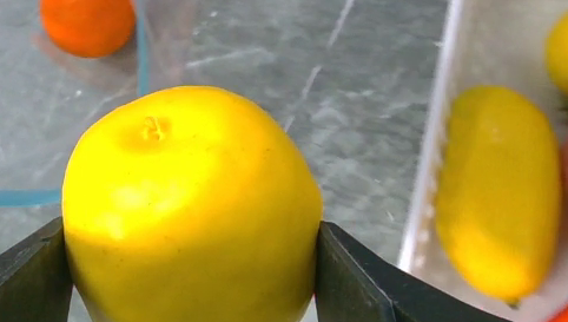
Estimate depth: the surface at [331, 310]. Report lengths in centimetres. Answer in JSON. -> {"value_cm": 12.8}
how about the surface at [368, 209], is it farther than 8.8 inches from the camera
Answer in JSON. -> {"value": true}
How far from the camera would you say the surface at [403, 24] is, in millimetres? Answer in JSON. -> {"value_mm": 369}
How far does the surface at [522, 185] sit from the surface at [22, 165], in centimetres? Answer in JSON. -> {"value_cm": 40.8}
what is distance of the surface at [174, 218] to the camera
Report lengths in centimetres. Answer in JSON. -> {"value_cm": 11.4}
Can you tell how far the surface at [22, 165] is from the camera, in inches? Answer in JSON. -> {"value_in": 17.9}
